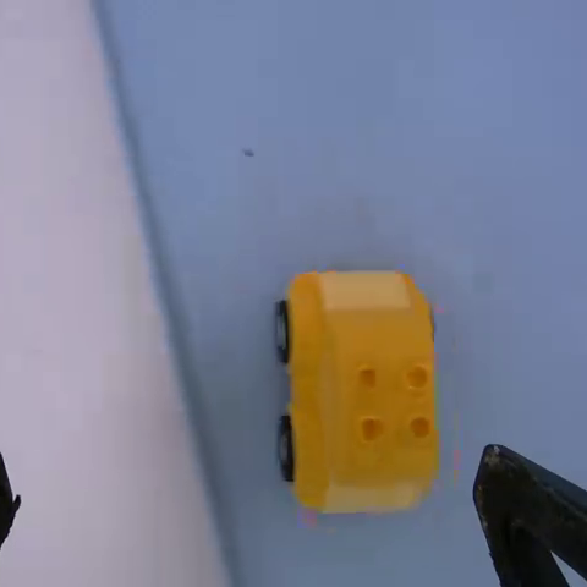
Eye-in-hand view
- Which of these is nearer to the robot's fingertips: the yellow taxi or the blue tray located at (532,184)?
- the yellow taxi
